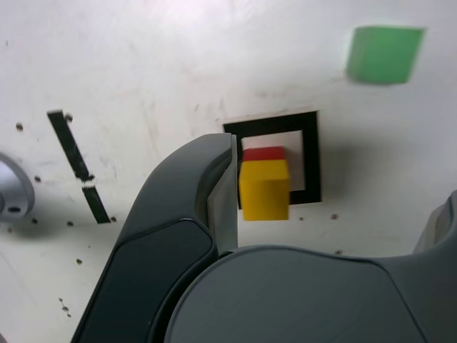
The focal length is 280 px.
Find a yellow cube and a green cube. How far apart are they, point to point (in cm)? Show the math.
Yellow cube: pixel (264, 181), depth ≈ 24.0 cm
Green cube: pixel (383, 50), depth ≈ 21.8 cm
Gap in the image plane ≈ 13.9 cm
Depth gap = 24.0 - 21.8 = 2.2 cm
Distance = √(gap in the image plane² + depth gap²) = √(13.9² + 2.2²) = 14.1 cm
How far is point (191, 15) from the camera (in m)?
0.249
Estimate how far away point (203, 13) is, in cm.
24.7
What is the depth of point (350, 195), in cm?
31.0
